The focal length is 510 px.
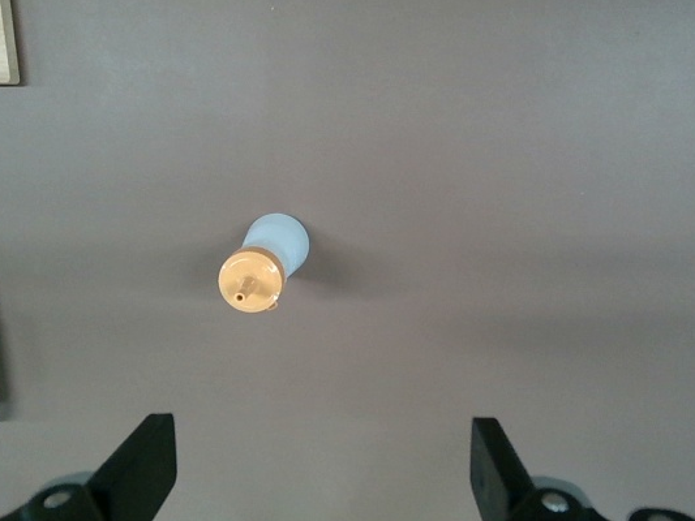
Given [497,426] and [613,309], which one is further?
[613,309]

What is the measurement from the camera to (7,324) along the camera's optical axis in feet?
2.023

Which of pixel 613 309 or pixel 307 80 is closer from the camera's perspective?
pixel 307 80

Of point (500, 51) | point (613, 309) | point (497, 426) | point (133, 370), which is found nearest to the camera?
point (497, 426)

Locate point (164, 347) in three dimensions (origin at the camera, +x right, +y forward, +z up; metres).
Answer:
(-0.218, 0.612, -0.103)

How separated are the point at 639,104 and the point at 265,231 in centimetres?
40.9

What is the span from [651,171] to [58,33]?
2.134 feet

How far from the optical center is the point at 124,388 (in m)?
0.629

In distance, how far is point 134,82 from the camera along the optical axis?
539mm

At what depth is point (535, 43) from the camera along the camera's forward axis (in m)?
0.504

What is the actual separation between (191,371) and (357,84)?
0.389m

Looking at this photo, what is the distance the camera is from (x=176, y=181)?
1.844 feet

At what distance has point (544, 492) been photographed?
109 millimetres

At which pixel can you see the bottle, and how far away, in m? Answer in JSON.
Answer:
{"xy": [260, 271], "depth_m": 0.415}

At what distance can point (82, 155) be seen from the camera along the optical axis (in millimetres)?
561

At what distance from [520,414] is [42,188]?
616 millimetres

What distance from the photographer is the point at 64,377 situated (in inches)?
24.78

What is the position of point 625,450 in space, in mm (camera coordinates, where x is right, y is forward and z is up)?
(339, 609, -231)
